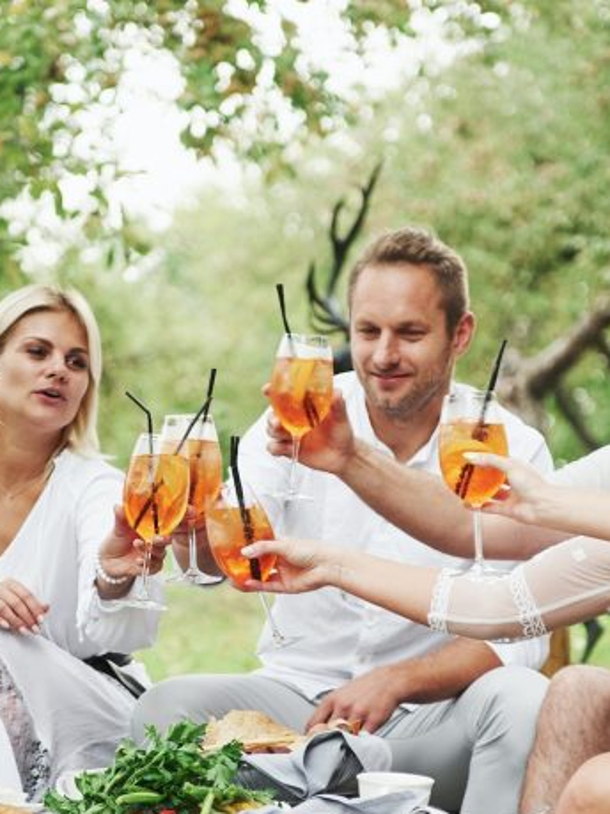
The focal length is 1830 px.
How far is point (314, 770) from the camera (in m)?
3.764
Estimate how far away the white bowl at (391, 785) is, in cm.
355.1
